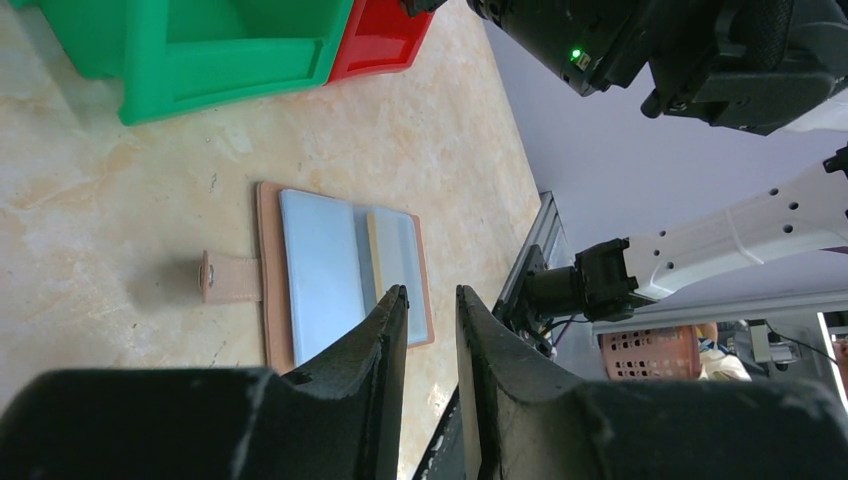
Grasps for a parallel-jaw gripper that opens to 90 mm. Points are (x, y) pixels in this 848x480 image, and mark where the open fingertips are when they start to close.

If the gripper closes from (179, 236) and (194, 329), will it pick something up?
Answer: Yes

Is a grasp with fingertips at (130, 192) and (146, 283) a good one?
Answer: No

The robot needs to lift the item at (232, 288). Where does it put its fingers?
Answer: [[204, 240], [214, 322]]

